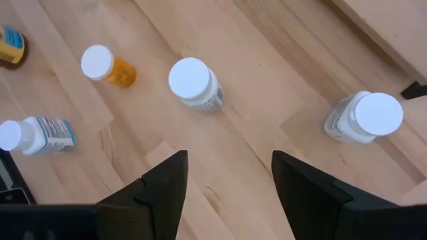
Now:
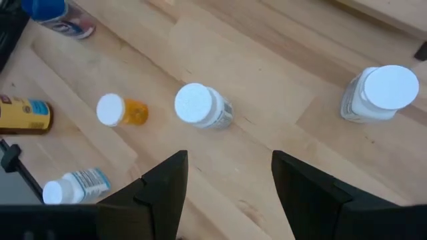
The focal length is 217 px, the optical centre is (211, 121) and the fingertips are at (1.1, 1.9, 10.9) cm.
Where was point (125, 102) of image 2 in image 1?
[115, 59]
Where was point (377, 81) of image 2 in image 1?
[369, 105]
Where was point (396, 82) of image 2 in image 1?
[384, 110]
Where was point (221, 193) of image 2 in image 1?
[191, 176]
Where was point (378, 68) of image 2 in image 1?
[371, 93]
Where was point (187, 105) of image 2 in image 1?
[181, 78]
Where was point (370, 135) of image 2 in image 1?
[344, 154]
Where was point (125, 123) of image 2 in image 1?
[108, 81]
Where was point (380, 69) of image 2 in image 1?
[373, 95]
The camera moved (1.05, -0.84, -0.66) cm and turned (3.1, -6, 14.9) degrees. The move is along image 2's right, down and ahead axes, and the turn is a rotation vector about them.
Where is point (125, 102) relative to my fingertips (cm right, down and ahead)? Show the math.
Same point in image 1: (115, 59)
Lens distortion: small
Corrected for the turn = (115, 59) rotated by (-3.1, 6, -14.9) degrees = (131, 96)
Parallax in x = 131 - 125 = 6 px, too small to triangulate
Depth ≈ 30.8 cm
Right of the camera = (x - centre x) · depth / focal length = (125 - 211) · 30.8 / 217 = -12.2 cm
Down from the camera = (y - centre y) · depth / focal length = (102 - 121) · 30.8 / 217 = -2.7 cm
From the fingertips = (right, down, depth) - fingertips = (-12.2, -2.7, 30.8) - (1.1, 1.9, 10.9) = (-13.3, -4.6, 19.9) cm
Would closing now pinch that exact spot? no
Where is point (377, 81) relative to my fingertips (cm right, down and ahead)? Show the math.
Same point in image 1: (369, 105)
Lens distortion: small
Corrected for the turn = (369, 105) rotated by (-3.1, 6, -14.9) degrees = (396, 70)
Parallax in x = 396 - 377 = 19 px
Pixels from centre = 396 - 211 = 185 px
Depth = (focal length · move right - pixels from centre · move ahead) / parallax = (217 · 1.05 - 185 · (-0.66)) / 19 = (227.85 - (-122.1)) / 19 = 349.95 / 19 = 18.4 cm
Right of the camera ≈ 14.3 cm
Down from the camera ≈ -3.4 cm
From the fingertips = (right, down, depth) - fingertips = (14.3, -3.4, 18.4) - (1.1, 1.9, 10.9) = (13.2, -5.3, 7.5) cm
Would closing now pinch that exact spot? no
